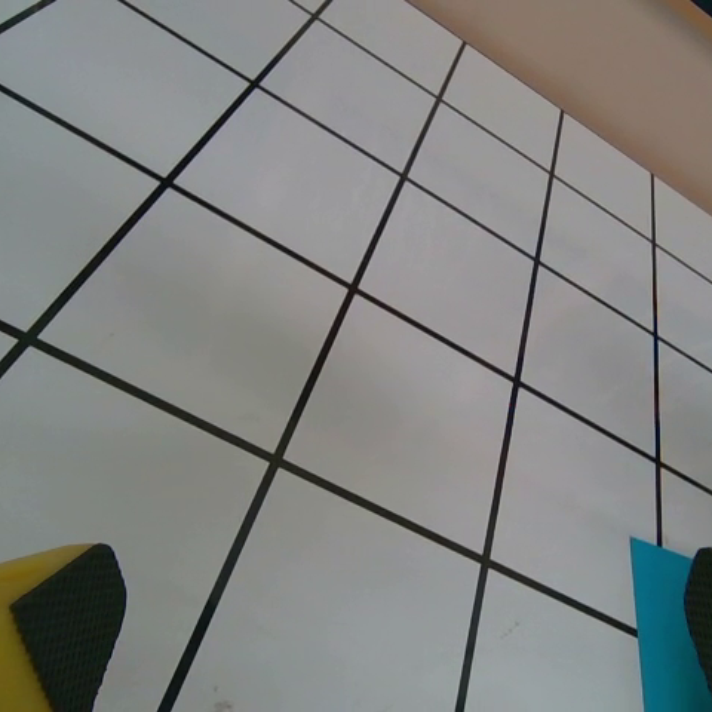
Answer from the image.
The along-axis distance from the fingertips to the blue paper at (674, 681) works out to 10.4 centimetres.
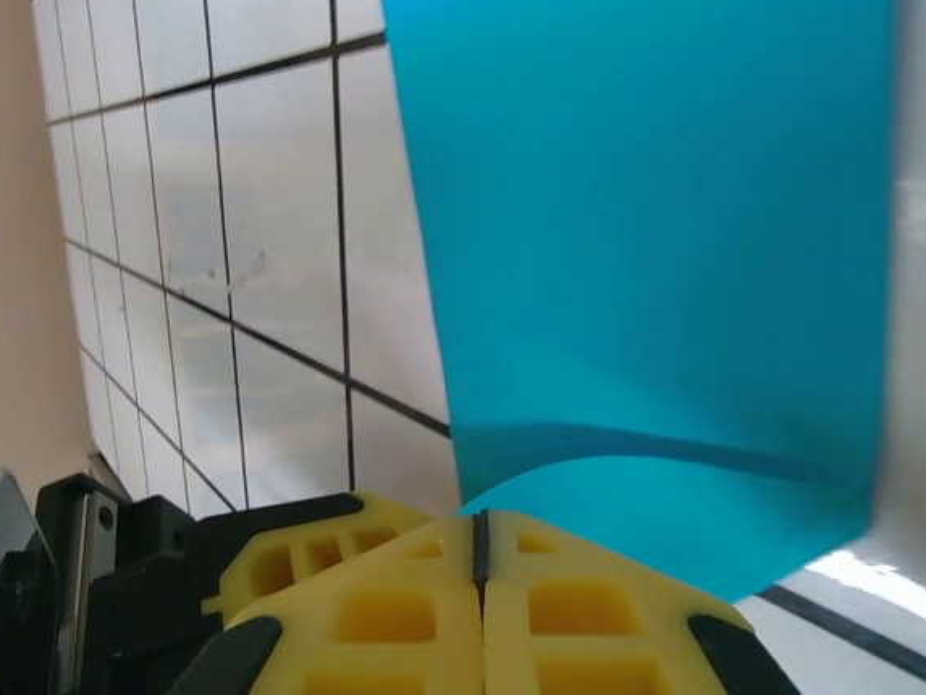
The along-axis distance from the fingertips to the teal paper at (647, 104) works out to 4.5 centimetres.
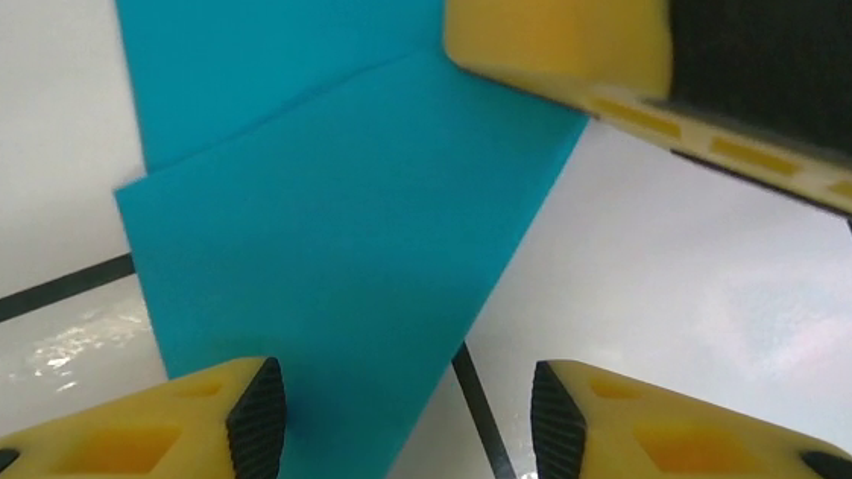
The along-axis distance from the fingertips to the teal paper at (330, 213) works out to 3.1 centimetres.
